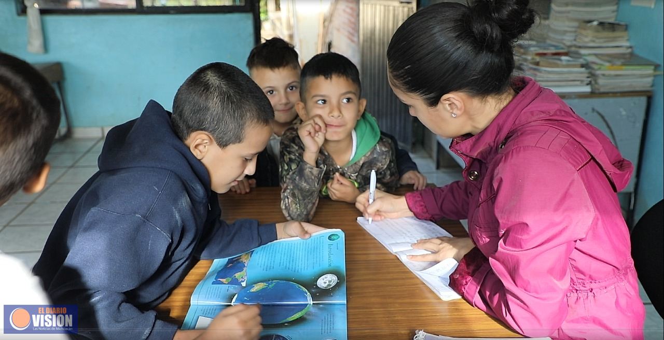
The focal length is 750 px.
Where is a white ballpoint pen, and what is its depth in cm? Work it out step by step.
Position in the image: (372, 189)
Opposite edges: (370, 224), (373, 170)
Size in pixels = √((373 - 370)² + (224 - 170)²) = 54 px
True size ≈ 12.7 cm
Distance = focal length · true size / size in pixels = 750 · 12.7 / 54 = 176.4 cm
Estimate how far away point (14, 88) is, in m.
1.098
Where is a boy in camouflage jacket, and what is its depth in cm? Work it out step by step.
Position in the image: (332, 141)
Opposite edges: (309, 220), (340, 55)
Size in pixels = √((340 - 309)² + (220 - 55)²) = 168 px
True size ≈ 45.3 cm
Distance = focal length · true size / size in pixels = 750 · 45.3 / 168 = 202.2 cm
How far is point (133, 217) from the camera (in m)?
1.317
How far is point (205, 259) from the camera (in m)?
1.577
